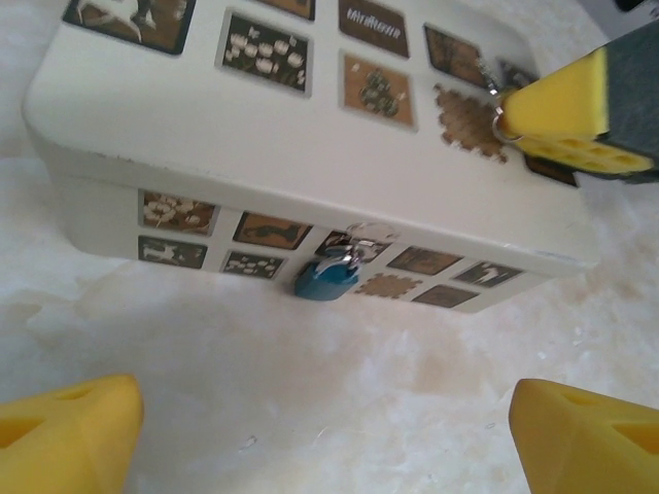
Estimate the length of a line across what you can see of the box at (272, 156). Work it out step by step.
Physical span ≈ 20.4 cm
Opposite edges: (42, 156), (523, 156)
Apparent span = 523 − 42 = 481 px
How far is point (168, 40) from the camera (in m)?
0.147
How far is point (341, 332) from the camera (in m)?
0.217
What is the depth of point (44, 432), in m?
0.065
